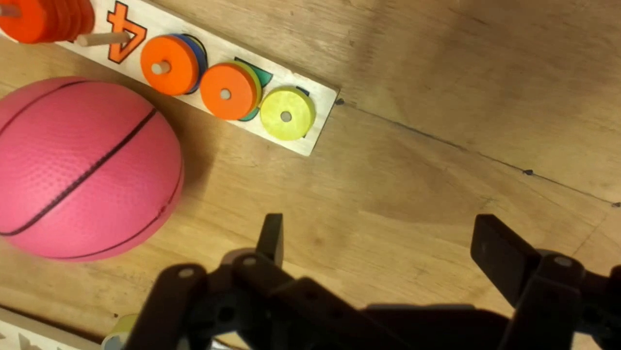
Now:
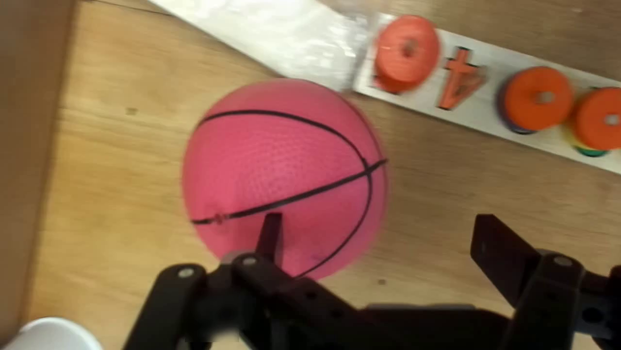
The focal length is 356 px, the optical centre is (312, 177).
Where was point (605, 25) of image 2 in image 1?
out of view
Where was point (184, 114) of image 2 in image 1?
out of view
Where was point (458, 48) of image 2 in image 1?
[115, 2]
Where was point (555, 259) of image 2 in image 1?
on the gripper
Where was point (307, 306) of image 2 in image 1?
on the gripper
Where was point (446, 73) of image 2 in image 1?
[110, 26]
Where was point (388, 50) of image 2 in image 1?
out of view
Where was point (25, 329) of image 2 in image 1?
out of view
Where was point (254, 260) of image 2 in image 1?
on the gripper
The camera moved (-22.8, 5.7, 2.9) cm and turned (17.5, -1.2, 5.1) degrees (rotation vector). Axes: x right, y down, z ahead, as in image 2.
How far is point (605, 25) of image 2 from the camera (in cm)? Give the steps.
Match in image 1: out of view, so can't triangulate
Depth: about 22.9 cm
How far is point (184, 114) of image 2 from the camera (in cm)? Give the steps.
Match in image 1: out of view, so can't triangulate
Depth: about 27.8 cm
